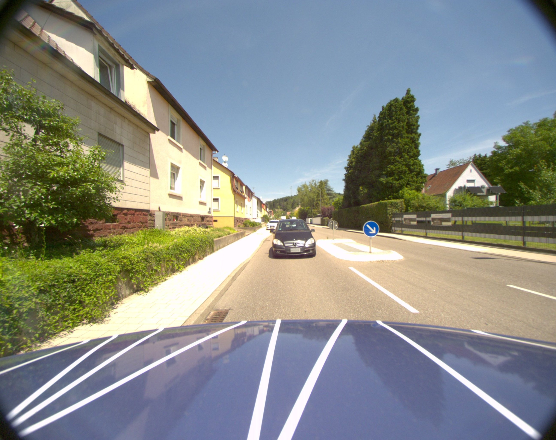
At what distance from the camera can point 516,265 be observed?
253 inches

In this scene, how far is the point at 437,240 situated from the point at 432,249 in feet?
10.2

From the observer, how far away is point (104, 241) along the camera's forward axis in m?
6.37

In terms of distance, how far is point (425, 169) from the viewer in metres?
18.9

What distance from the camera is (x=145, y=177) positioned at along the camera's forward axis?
8.32 m

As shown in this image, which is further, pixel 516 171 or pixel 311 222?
pixel 311 222

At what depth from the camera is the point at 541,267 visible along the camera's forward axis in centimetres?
593

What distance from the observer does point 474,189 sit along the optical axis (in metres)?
26.4

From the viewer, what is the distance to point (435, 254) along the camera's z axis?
336 inches

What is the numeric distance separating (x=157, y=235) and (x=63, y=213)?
4251mm

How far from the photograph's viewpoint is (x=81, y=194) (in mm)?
3865

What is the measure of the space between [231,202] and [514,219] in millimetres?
23228

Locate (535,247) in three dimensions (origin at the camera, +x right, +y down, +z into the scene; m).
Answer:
(10.66, 1.04, 8.11)

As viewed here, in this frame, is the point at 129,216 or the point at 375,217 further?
the point at 375,217

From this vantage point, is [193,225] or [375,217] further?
[375,217]

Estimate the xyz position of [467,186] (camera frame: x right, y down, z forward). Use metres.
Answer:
(27.37, -5.24, 28.39)

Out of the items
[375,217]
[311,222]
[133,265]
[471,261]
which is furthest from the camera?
[311,222]

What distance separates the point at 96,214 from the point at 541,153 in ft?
156

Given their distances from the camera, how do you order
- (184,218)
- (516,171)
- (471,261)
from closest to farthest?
(471,261)
(184,218)
(516,171)

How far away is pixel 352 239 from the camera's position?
49.1ft

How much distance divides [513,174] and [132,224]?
4764cm

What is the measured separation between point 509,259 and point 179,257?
11186 millimetres

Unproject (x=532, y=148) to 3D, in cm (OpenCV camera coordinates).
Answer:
(3601, -1050, 2779)
